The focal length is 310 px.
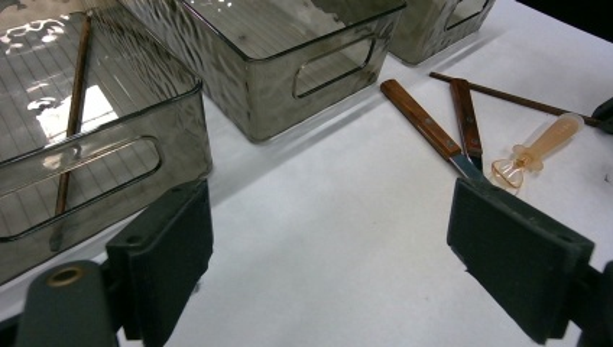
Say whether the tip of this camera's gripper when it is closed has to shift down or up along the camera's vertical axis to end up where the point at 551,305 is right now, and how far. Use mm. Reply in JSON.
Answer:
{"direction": "down", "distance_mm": 20}

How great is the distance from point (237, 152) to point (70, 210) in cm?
11.1

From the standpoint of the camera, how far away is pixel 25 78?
0.260 metres

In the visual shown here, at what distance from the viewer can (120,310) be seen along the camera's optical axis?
64 mm

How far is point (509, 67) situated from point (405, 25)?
141 millimetres

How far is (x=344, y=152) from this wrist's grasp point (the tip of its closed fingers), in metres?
0.142

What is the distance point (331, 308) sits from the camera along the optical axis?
0.180 metres

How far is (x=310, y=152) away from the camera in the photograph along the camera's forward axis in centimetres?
24.8

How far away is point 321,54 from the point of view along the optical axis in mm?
217

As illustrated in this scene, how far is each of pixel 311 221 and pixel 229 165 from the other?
0.075 metres

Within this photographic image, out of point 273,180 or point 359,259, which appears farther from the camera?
point 273,180

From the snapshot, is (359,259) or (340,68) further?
(340,68)

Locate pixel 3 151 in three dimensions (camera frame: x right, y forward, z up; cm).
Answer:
(-21.0, 21.6, 1.6)

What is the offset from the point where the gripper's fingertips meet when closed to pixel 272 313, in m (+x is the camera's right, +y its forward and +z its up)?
(-0.029, 0.062, -0.071)

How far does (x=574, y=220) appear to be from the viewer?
0.771 feet

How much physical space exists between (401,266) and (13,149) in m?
0.277

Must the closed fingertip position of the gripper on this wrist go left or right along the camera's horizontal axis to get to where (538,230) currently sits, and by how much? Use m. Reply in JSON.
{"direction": "right", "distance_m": 0.040}

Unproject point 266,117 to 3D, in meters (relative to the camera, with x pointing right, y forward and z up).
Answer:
(-0.029, 0.229, 0.041)

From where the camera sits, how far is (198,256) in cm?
8.7

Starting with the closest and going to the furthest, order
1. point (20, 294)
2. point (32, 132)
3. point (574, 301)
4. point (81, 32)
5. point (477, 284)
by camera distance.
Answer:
point (574, 301) < point (20, 294) < point (477, 284) < point (32, 132) < point (81, 32)

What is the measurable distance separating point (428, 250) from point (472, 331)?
51 millimetres

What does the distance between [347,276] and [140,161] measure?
16.3 centimetres

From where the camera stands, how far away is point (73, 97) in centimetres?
24.8

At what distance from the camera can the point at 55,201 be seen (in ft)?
0.649

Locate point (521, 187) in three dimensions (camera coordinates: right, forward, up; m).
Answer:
(0.171, 0.248, -0.011)

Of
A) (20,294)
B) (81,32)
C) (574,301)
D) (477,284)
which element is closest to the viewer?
(574,301)

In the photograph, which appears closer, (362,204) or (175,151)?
(175,151)
